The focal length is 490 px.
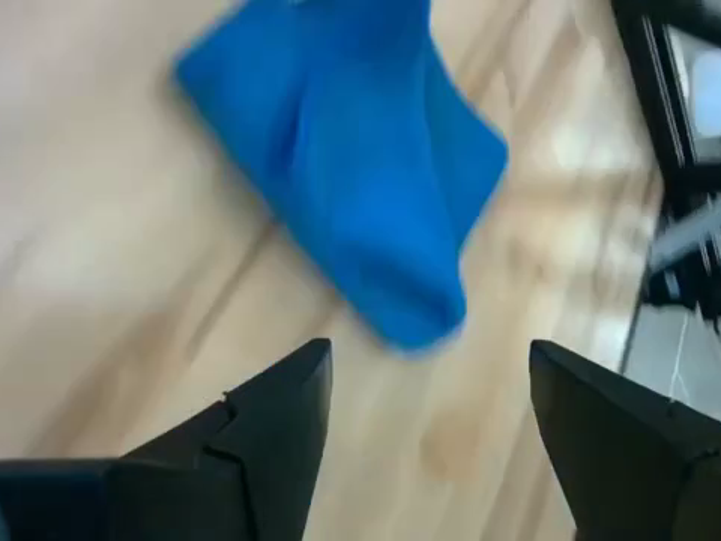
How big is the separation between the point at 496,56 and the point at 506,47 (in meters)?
0.01

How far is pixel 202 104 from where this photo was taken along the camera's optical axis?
0.535 feet

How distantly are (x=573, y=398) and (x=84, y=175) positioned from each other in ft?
0.45

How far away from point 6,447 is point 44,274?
0.04m

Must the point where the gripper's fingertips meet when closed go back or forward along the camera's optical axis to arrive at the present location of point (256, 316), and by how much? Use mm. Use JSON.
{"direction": "forward", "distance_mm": 70}

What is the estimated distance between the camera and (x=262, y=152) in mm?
174

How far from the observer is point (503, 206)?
0.974ft

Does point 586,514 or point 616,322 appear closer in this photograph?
point 586,514

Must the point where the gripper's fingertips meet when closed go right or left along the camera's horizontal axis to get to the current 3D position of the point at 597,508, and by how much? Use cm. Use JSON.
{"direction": "right", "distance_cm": 2.2}

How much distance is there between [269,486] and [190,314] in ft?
0.34

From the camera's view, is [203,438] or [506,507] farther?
[506,507]

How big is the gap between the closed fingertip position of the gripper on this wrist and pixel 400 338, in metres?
0.12

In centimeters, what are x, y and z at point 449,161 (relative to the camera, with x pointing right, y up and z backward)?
(4.6, 5.6, -24.8)

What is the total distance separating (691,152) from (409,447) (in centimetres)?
49.3

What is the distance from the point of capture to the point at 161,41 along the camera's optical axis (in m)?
0.15

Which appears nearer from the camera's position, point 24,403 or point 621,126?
point 24,403

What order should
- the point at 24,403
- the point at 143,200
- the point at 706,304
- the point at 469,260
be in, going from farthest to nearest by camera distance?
the point at 706,304
the point at 469,260
the point at 143,200
the point at 24,403

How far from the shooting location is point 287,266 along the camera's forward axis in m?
0.19

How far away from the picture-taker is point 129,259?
0.490 ft

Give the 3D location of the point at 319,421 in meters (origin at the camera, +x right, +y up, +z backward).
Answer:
(-0.008, -0.029, -0.093)

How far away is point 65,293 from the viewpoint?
13.8 cm

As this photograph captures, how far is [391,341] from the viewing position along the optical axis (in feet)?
0.74

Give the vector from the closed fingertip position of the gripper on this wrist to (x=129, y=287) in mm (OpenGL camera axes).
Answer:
(-85, 15, -41)

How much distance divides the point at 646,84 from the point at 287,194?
445mm

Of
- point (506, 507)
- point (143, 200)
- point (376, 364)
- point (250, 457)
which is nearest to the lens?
point (250, 457)

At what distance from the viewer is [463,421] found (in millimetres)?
270

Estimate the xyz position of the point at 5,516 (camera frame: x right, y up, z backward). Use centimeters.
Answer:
(-2.6, -1.8, -3.7)
